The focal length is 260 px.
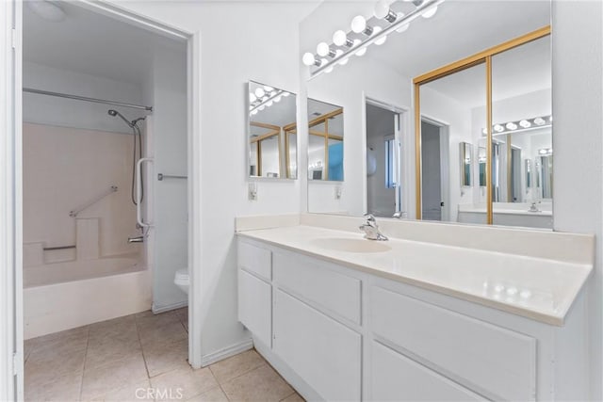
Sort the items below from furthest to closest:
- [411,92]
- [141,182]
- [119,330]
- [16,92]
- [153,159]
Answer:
1. [141,182]
2. [153,159]
3. [119,330]
4. [411,92]
5. [16,92]

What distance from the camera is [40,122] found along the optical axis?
2744 millimetres

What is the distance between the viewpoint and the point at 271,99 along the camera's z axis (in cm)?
192

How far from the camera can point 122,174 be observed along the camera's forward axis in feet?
10.5

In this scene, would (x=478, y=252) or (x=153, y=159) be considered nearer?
(x=478, y=252)

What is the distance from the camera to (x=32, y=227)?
2.72m

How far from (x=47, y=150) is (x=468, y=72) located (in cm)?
379

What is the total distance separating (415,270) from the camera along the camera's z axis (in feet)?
2.78

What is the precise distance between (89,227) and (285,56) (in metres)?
2.86

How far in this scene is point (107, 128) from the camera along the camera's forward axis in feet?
10.2

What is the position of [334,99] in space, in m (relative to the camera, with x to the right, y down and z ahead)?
(0.24, -0.76, 1.96)

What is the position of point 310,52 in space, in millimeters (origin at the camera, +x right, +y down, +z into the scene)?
(69, -1148, 2037)

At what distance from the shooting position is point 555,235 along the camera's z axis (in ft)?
3.09

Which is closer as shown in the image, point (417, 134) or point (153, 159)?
point (417, 134)

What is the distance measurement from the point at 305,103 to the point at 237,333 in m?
1.76

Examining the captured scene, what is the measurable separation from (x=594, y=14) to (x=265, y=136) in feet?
5.29

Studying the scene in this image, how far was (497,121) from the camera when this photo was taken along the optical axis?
1181 mm

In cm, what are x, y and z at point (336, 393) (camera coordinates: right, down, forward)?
(14, 76, 104)

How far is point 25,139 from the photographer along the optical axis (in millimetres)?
2662

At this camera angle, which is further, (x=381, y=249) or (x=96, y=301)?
(x=96, y=301)

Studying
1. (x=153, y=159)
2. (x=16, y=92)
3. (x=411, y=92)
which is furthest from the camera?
(x=153, y=159)

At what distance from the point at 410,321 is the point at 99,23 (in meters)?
2.84

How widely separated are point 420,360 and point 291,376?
96cm
